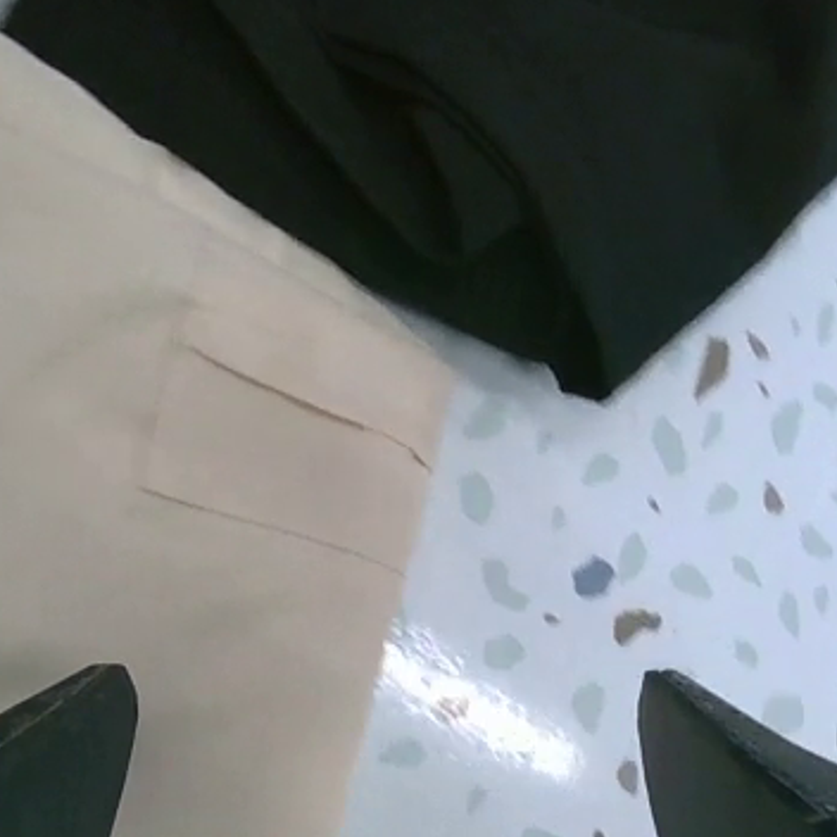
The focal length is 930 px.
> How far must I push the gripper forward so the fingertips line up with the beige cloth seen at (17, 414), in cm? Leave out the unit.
6.7
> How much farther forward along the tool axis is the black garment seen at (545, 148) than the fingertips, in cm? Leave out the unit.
14.4
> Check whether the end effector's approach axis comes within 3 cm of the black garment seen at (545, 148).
no
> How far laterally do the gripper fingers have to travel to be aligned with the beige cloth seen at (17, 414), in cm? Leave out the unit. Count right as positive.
-7.9
